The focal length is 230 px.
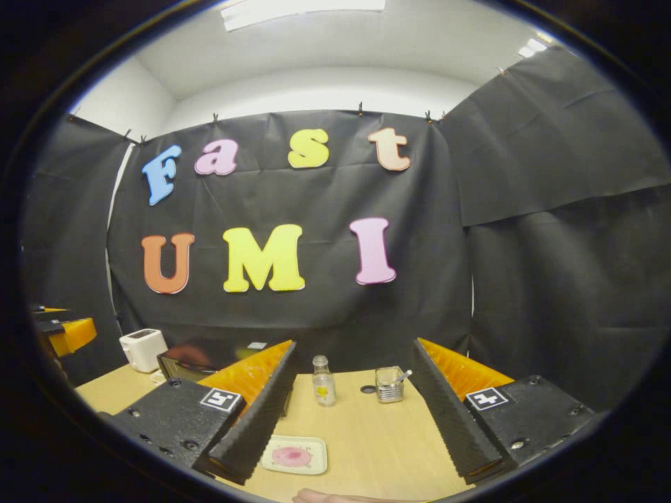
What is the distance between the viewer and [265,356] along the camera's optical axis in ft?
0.39

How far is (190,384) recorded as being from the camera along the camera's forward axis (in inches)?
2.61

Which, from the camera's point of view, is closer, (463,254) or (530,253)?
(530,253)

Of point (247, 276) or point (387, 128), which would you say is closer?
point (247, 276)

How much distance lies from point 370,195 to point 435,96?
1.16 metres

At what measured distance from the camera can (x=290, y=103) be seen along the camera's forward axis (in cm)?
103.1

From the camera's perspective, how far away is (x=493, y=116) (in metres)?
0.62

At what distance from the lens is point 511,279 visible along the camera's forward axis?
2.189ft

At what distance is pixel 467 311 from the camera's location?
0.92 meters

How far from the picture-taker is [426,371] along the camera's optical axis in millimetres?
103

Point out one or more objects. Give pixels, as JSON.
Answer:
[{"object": "food", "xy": [291, 457]}]

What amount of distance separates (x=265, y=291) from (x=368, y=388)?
0.59 m

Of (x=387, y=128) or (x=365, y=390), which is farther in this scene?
(x=387, y=128)

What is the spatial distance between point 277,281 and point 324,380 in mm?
518

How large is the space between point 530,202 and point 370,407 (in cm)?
92.9

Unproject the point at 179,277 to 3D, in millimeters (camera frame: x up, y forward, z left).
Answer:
(-131, 850, 726)

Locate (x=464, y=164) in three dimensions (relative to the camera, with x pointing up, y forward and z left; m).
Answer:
(0.499, 0.909, -0.632)

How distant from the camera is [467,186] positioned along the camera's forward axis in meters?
0.91
